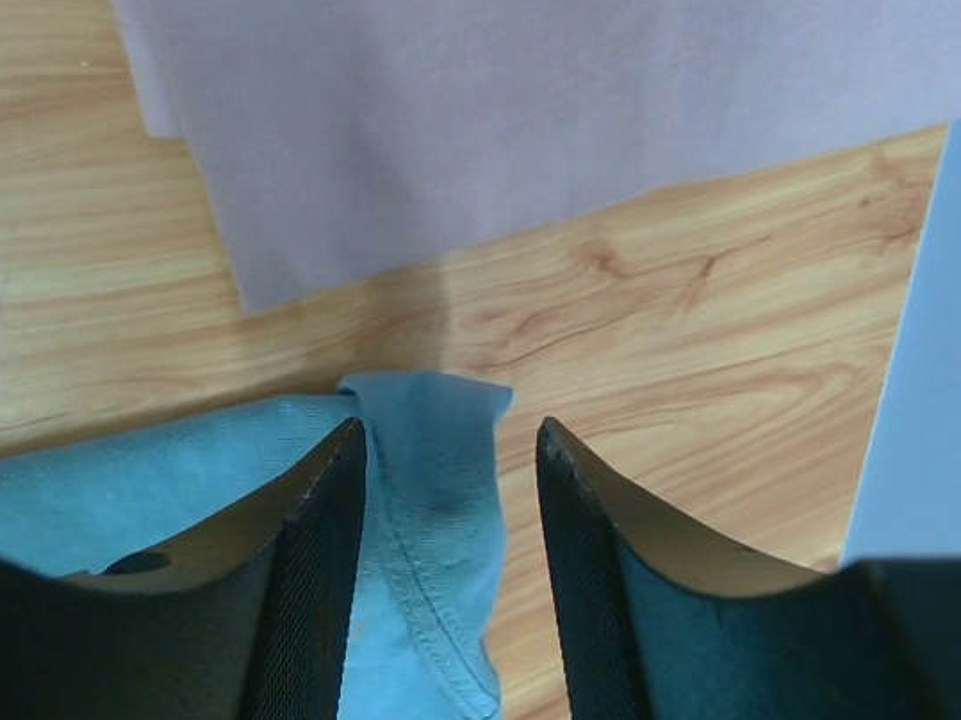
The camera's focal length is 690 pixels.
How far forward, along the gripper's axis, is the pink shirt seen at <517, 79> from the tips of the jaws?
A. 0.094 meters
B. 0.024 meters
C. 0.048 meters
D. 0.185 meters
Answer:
C.
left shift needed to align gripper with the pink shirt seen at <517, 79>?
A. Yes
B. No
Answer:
B.
